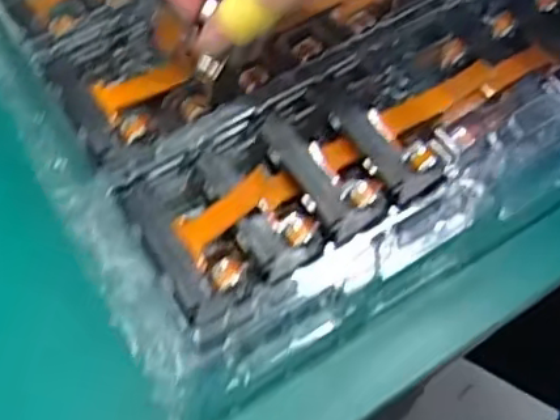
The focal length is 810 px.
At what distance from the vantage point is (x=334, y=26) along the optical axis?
0.424 metres

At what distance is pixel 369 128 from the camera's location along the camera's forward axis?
1.208 ft

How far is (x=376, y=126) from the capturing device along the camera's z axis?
14.44 inches

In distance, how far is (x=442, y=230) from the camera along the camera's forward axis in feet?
1.284

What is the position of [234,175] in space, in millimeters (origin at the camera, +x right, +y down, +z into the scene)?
(-20, -16, 357)

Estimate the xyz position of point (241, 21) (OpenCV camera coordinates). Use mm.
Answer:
(-17, -82, 345)

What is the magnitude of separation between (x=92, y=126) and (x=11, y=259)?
0.589ft

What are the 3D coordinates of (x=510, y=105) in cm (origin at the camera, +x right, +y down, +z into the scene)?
(11.3, -5.2, 39.5)

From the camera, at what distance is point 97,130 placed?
1.207 feet

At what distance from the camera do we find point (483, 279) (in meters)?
0.398

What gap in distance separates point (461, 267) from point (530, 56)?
11.4 cm

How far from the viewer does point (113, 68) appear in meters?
0.404

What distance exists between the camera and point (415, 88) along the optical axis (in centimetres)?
40.1

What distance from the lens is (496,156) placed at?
0.384 m
